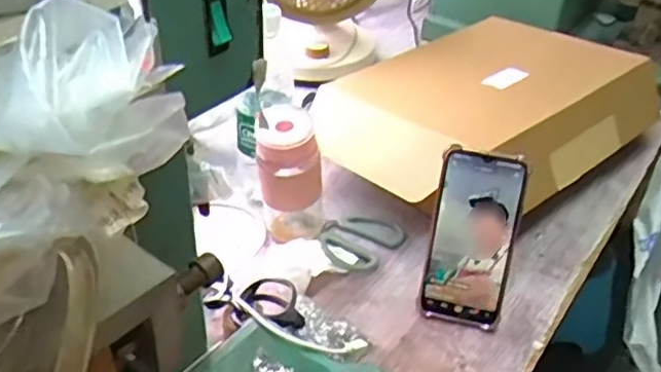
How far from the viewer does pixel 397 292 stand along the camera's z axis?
26.38 inches

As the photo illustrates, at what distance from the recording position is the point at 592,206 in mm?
793

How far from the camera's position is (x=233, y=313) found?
586 millimetres

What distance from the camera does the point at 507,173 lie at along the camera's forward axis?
1.978 ft

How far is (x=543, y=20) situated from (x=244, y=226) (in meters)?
0.709

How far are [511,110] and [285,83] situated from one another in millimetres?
416

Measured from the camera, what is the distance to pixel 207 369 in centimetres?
49.8

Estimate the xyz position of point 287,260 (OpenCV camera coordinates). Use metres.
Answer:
(-0.045, 0.078, 0.683)

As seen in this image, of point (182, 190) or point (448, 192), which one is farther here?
point (448, 192)

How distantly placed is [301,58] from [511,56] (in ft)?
1.136

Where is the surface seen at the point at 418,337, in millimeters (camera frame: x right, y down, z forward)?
(85, 146, 630)

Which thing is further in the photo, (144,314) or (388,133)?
(388,133)

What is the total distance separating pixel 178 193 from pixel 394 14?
37.79 inches

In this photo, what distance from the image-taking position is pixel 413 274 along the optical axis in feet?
2.232

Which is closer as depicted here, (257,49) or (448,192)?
(257,49)

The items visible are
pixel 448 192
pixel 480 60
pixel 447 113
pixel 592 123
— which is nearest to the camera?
pixel 448 192

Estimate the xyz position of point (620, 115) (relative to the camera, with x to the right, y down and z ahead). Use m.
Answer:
(0.372, -0.090, 0.838)

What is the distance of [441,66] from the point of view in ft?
3.903

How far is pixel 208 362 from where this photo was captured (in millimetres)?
503

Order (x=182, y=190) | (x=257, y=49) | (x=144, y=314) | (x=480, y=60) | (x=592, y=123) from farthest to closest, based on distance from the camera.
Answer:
(x=480, y=60) → (x=592, y=123) → (x=182, y=190) → (x=257, y=49) → (x=144, y=314)

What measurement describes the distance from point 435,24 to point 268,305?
2.359ft

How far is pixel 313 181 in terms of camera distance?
680 millimetres

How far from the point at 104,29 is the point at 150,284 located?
0.366 ft
